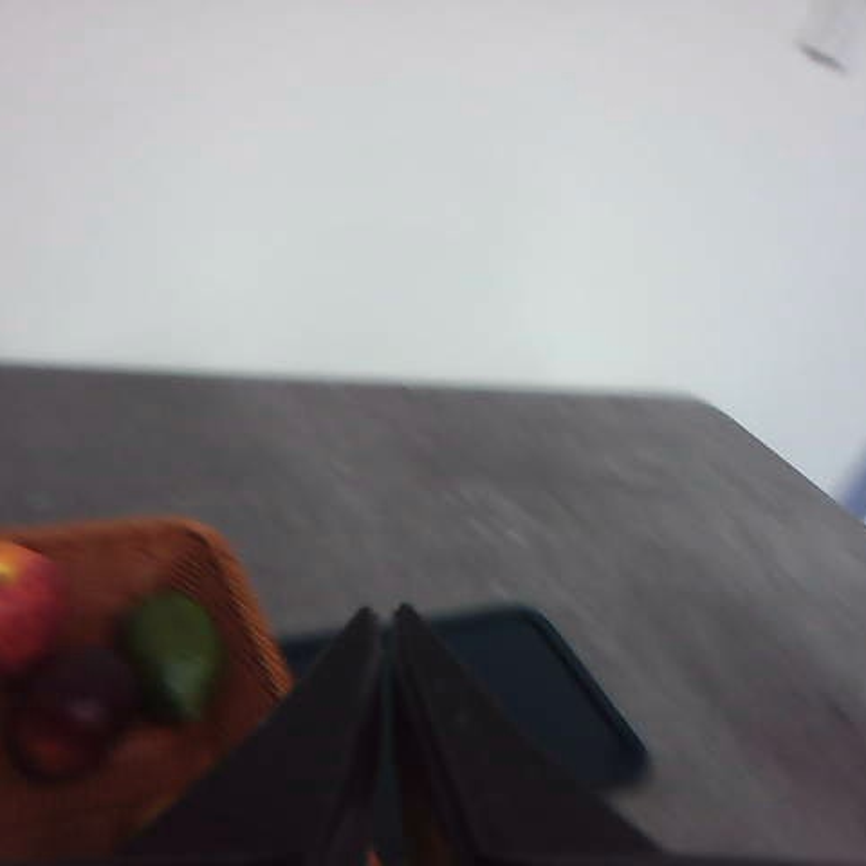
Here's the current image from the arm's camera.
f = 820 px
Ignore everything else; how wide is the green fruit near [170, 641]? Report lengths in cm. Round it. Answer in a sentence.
I'd estimate 5cm.
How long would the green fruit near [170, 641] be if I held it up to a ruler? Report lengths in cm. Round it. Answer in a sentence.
I'd guess 7cm.
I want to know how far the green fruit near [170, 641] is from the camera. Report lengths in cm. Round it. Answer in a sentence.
I'd estimate 45cm.
